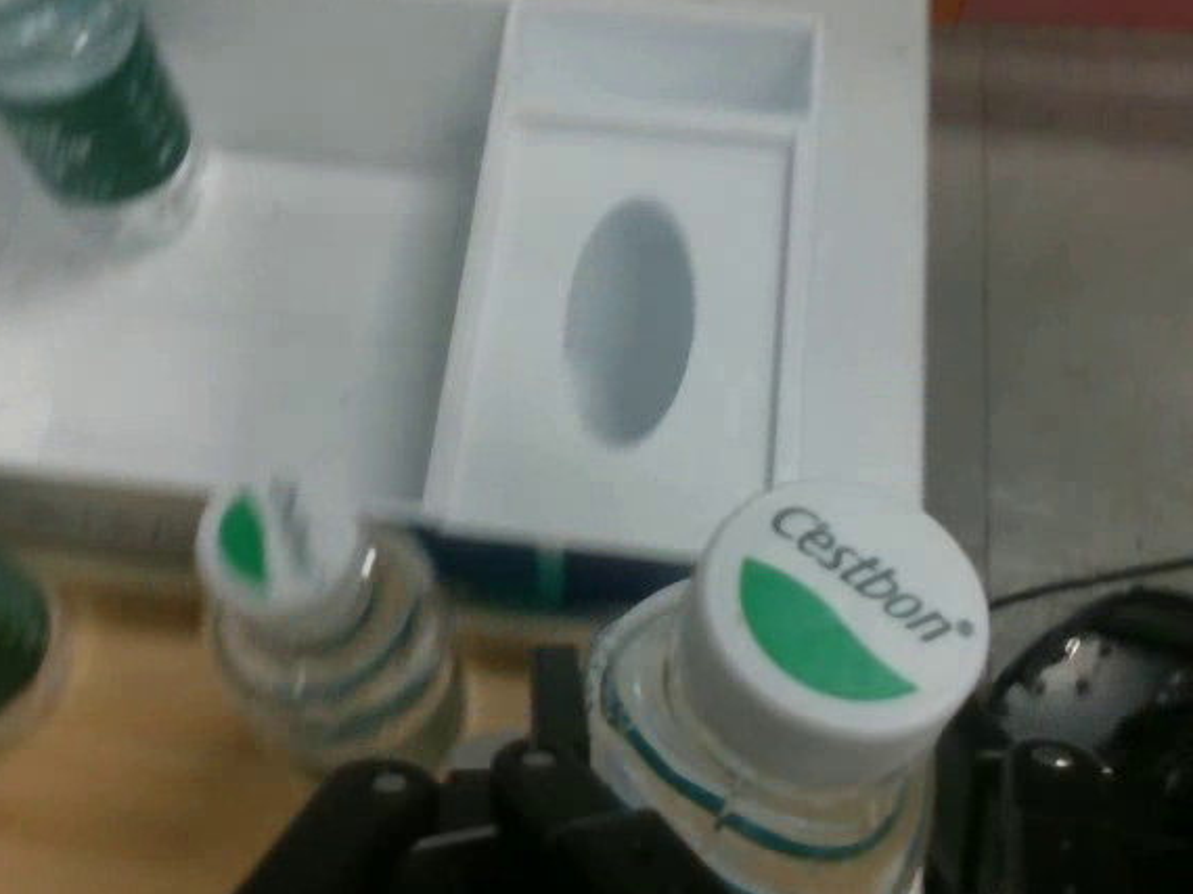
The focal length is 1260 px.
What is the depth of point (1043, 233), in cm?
115.9
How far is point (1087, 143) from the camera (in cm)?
119.1
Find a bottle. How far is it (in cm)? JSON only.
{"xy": [329, 633], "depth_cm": 25.9}
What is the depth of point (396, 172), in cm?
49.7
